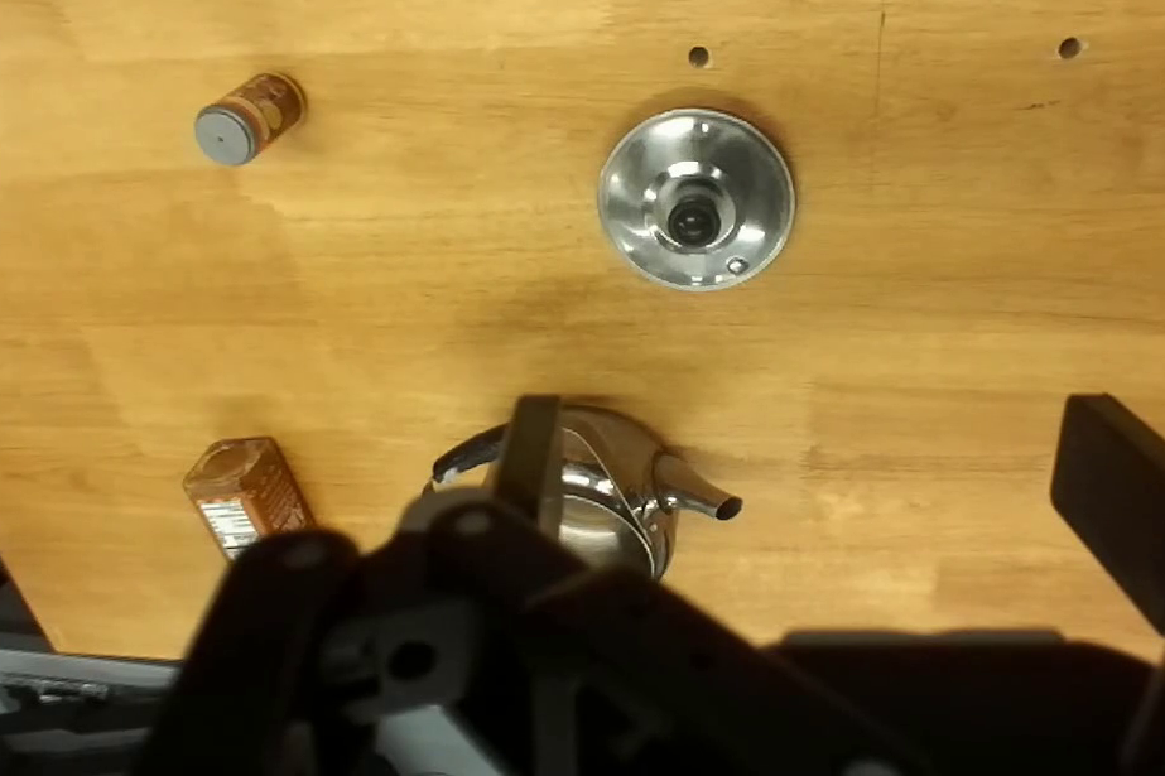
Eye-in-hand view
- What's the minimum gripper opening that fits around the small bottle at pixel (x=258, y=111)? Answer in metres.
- I'd put it at 0.028 metres.
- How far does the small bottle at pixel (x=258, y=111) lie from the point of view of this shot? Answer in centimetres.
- 41.6 centimetres, roughly.
